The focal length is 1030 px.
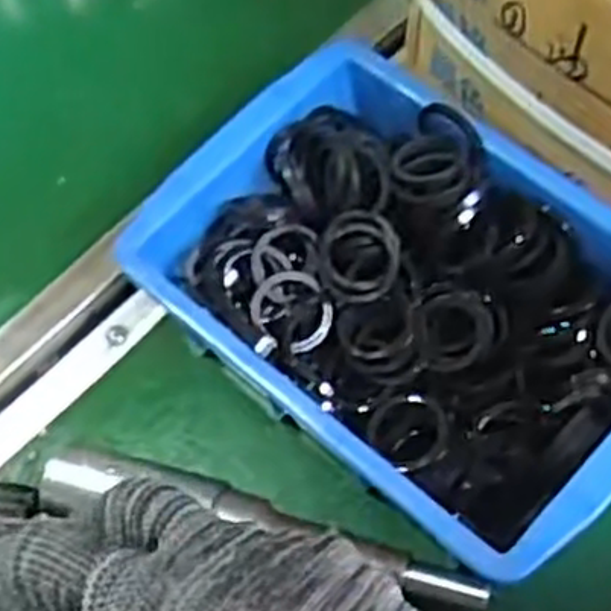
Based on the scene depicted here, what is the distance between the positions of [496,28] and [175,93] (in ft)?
0.639

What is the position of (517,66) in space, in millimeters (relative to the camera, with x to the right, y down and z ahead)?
(76, -85, 367)

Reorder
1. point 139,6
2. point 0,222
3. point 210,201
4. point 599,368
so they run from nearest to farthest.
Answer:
1. point 599,368
2. point 210,201
3. point 0,222
4. point 139,6

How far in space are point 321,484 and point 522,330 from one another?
102 mm

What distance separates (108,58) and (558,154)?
248mm

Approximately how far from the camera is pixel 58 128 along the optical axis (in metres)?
0.504

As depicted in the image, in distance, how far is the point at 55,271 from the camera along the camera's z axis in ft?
1.527

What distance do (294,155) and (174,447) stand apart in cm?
13.0

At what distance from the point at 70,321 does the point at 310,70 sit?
0.479 feet

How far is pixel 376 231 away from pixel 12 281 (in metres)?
0.170

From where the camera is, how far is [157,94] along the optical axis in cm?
51.0

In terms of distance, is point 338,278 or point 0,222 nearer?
point 338,278

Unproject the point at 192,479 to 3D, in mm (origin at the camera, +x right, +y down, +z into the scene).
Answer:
(-42, 66, 387)

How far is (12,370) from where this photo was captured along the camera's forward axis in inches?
17.38

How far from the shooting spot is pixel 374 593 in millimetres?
228

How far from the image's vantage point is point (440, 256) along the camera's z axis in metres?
0.401

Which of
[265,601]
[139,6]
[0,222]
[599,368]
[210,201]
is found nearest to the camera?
[265,601]

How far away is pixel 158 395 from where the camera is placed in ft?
1.436

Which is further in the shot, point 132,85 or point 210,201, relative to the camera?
point 132,85

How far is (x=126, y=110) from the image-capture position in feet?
1.662

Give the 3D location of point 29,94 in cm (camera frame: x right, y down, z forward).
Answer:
(-13.2, -10.1, 51.8)

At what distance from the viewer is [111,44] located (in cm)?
53.8

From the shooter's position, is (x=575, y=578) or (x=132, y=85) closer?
(x=575, y=578)
